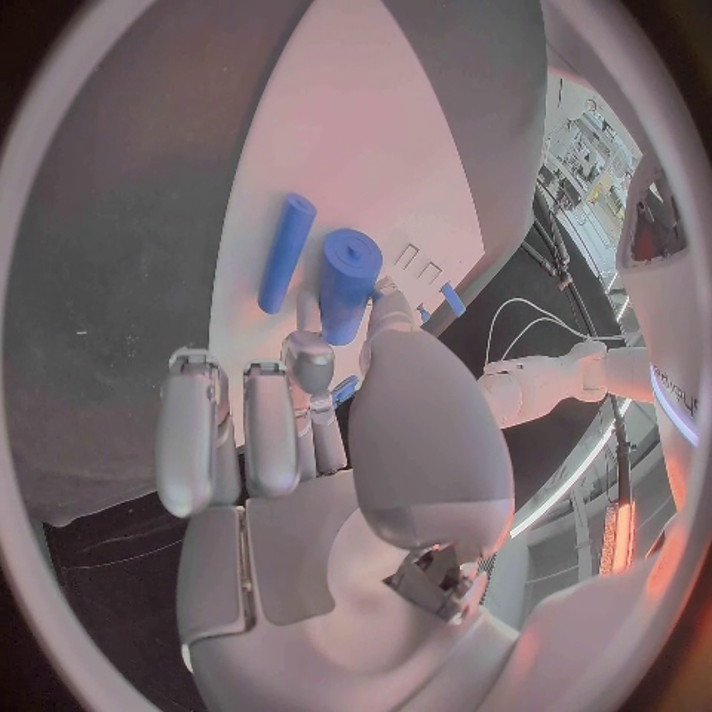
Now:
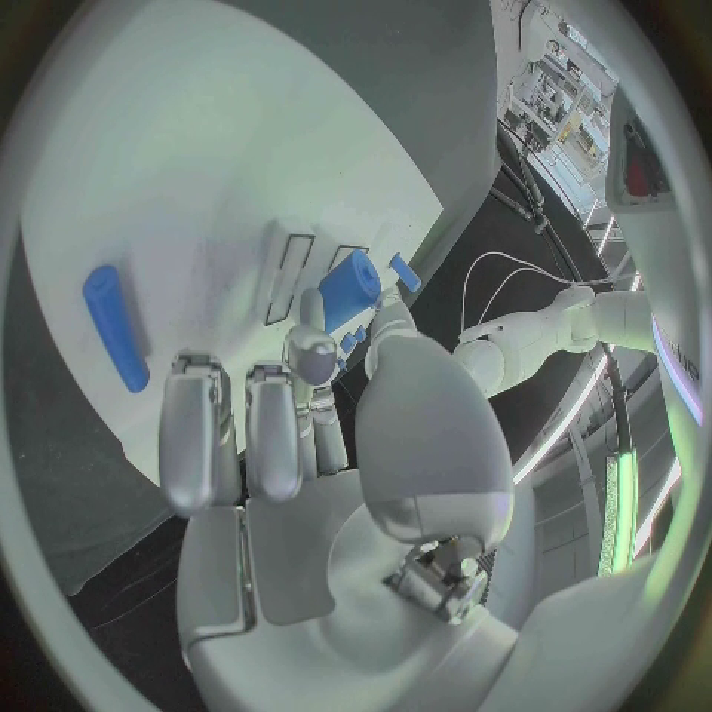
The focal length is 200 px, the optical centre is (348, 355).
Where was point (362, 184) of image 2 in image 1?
[444, 221]
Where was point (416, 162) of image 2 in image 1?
[476, 212]
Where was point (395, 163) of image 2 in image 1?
[465, 211]
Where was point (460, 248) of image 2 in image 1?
[489, 291]
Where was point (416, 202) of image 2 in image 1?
[469, 243]
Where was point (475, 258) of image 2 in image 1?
[502, 303]
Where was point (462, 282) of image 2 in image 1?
[489, 323]
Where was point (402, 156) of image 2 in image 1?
[470, 207]
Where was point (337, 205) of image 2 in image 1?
[428, 232]
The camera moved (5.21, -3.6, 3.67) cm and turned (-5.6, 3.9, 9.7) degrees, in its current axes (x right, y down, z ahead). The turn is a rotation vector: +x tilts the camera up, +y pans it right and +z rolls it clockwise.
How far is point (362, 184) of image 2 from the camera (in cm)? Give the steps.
In image 1: (444, 221)
Lens distortion: too large to triangulate
Depth by eye ≈ 12.1 cm
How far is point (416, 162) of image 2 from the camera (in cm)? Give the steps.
In image 1: (476, 212)
Lens distortion: too large to triangulate
Depth by eye ≈ 14.3 cm
